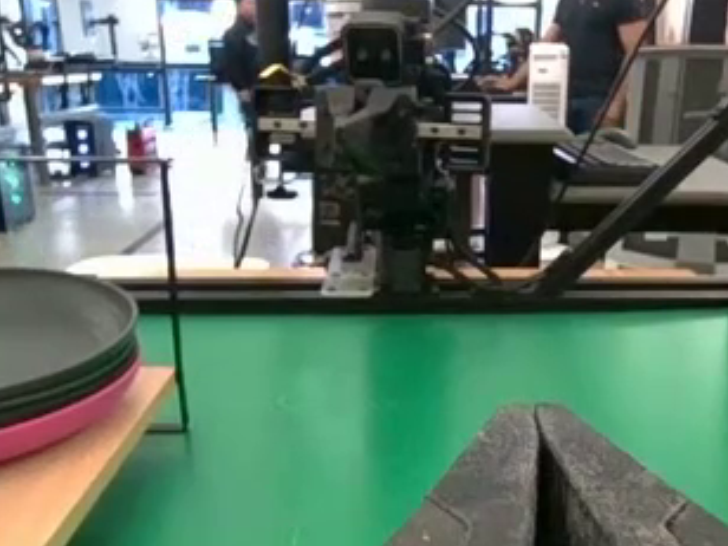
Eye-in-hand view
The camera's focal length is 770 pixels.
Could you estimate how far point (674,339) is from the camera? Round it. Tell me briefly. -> 67 cm or so.
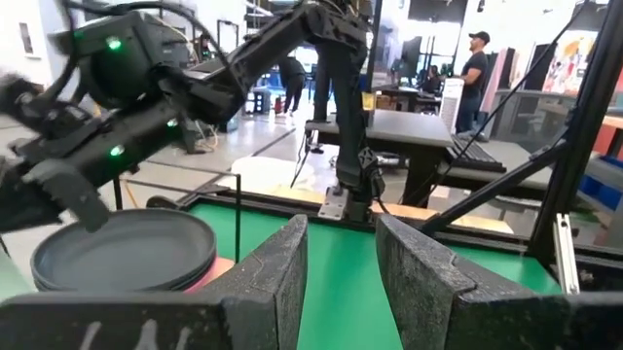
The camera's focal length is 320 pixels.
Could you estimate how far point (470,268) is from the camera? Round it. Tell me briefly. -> 7 cm or so.
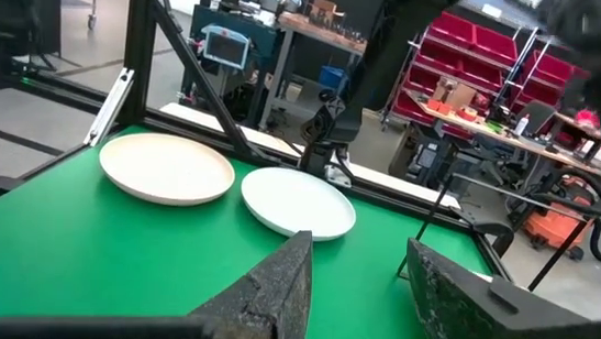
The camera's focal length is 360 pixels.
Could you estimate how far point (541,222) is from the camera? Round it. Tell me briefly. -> 264 cm or so.
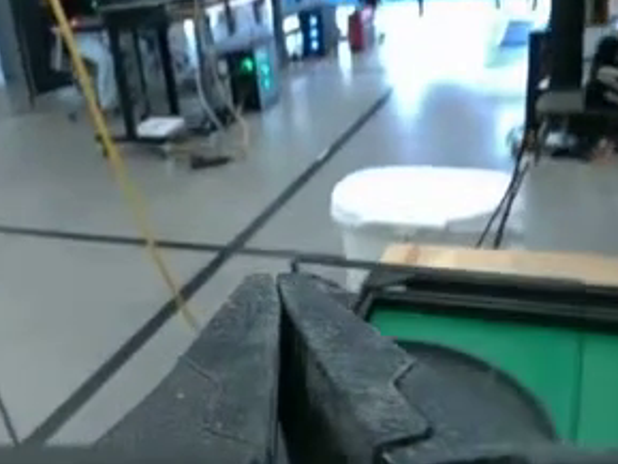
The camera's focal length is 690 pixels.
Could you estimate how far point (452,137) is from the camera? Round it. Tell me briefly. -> 398 cm or so.
